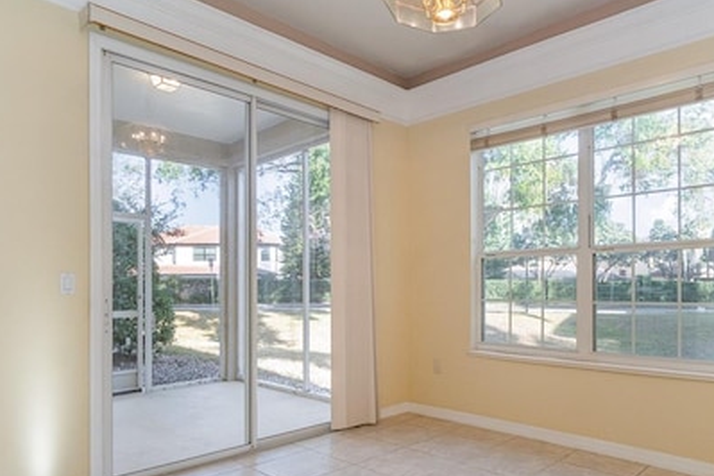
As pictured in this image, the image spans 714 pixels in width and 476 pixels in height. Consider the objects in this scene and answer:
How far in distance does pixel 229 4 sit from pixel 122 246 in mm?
1741

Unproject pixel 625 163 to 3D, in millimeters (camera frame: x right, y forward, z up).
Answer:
(1832, 3109, 502)

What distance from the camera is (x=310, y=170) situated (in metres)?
4.27

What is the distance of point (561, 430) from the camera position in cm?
318

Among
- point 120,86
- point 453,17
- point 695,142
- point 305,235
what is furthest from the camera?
point 305,235

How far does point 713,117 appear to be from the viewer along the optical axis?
2729 mm

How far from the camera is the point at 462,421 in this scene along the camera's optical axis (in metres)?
3.87

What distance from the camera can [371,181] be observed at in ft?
13.9

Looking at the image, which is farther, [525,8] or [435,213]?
[435,213]

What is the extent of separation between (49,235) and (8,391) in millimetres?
809

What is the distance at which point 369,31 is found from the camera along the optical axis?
3834 mm

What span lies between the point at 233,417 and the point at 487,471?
79.2 inches

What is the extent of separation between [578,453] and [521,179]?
2100 millimetres

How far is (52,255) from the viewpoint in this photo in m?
2.85

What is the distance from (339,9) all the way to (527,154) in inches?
66.9

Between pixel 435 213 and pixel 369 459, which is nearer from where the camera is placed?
pixel 369 459

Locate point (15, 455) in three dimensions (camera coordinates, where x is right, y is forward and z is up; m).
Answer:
(-1.68, 2.63, -1.11)

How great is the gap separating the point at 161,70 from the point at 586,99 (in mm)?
2749

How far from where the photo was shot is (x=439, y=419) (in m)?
4.02

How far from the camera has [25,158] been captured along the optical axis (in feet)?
9.29

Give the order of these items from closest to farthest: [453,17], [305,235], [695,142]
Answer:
[453,17]
[695,142]
[305,235]

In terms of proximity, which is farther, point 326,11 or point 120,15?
point 326,11

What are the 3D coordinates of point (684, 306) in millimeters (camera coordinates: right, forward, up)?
(2079, 2745, -431)
